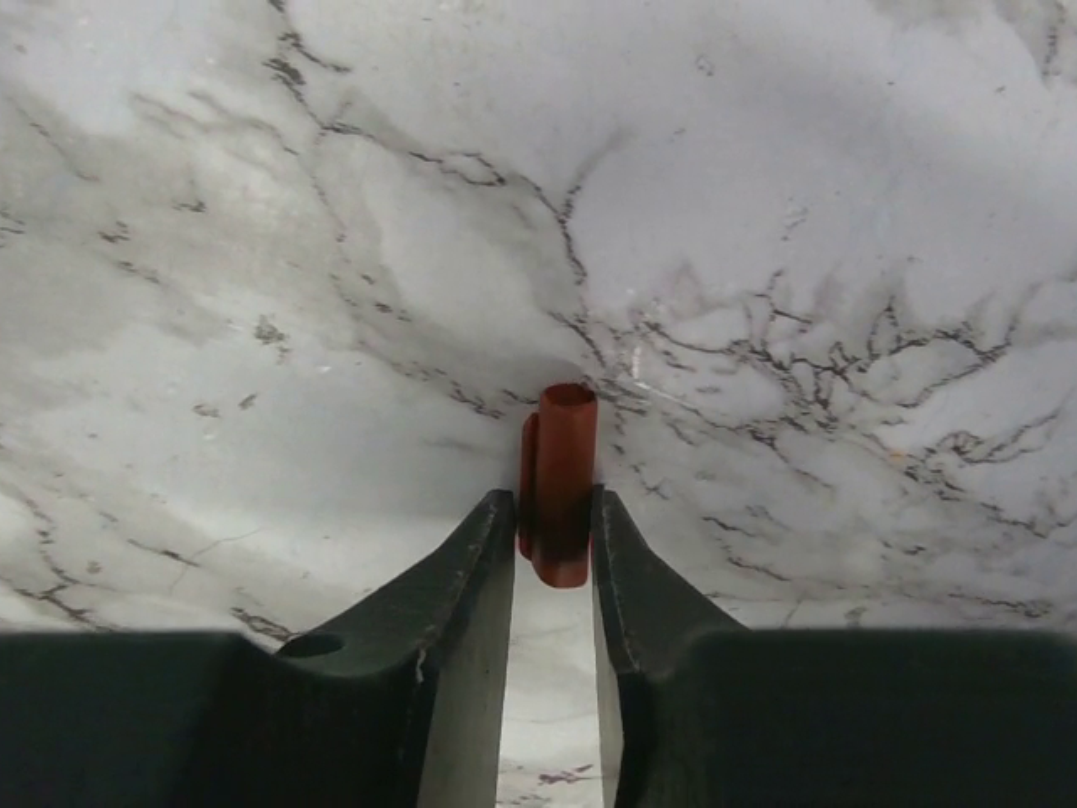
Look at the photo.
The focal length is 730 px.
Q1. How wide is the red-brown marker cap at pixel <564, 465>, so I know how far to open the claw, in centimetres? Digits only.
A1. 1.5

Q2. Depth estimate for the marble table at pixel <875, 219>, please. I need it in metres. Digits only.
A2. 0.133

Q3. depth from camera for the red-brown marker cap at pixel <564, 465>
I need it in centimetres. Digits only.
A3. 14.1

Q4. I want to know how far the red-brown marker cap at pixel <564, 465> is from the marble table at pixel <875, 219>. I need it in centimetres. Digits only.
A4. 7.4

